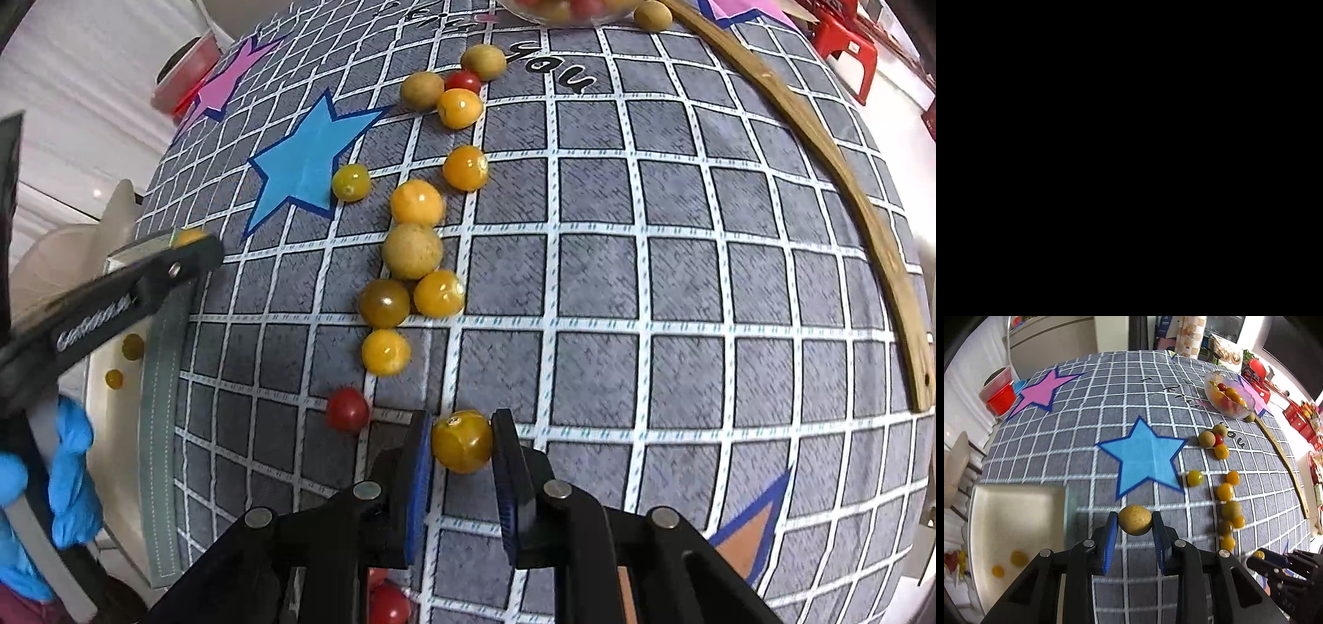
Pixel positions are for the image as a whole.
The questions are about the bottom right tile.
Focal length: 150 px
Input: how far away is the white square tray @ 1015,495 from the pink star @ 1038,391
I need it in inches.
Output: 10.8 inches
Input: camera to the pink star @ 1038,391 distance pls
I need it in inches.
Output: 10.4 inches
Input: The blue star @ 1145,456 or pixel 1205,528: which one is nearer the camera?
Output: pixel 1205,528
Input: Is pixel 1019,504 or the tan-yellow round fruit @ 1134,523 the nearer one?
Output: the tan-yellow round fruit @ 1134,523
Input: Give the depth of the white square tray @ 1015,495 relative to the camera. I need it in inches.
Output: 6.4 inches
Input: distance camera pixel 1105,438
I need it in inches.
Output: 8.1 inches
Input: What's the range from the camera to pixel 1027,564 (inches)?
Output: 5.0 inches
